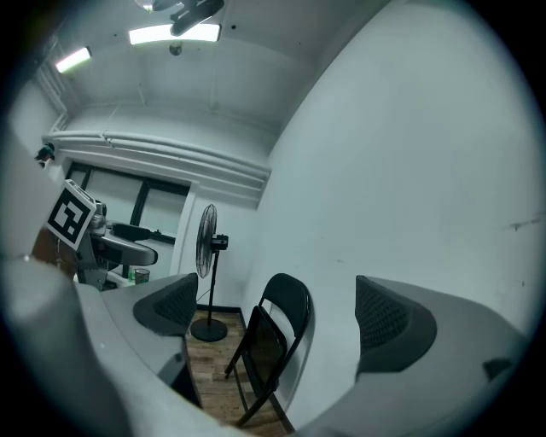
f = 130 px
Prompt: the depth at the spot at column 363, row 187?
Response: around 14.9 inches

Prompt: Depth estimate for the spot at column 369, row 114, please.
Response: around 14.1 inches

Prompt: depth from camera for the spot at column 237, row 241
Response: around 70.0 inches

Prompt: does the camera sit more than 100 inches from the spot at column 228, row 320
(yes/no)
Response: no

Prompt: Which of the spot at column 227, row 264 and the spot at column 357, row 152 is at the front, depth-wise?
Response: the spot at column 357, row 152

